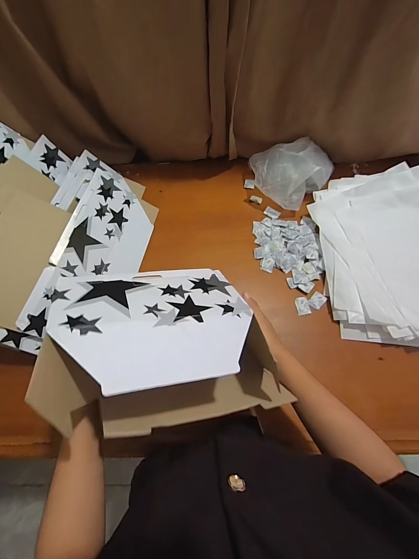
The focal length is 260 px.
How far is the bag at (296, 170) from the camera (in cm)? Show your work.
Opposite edges: (262, 194), (317, 145)
True size ≈ 20.6 cm
Size in pixels = √((317 − 262)² + (194 − 145)²) = 74 px
Depth = focal length × true size ÷ size in pixels = 260 × 20.6 ÷ 74 = 72.4 cm
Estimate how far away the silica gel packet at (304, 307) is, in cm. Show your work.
Opposite edges: (300, 296), (305, 315)
True size ≈ 4.6 cm
Size in pixels = √((305 − 300)² + (315 − 296)²) = 20 px
Depth = focal length × true size ÷ size in pixels = 260 × 4.6 ÷ 20 = 59.8 cm
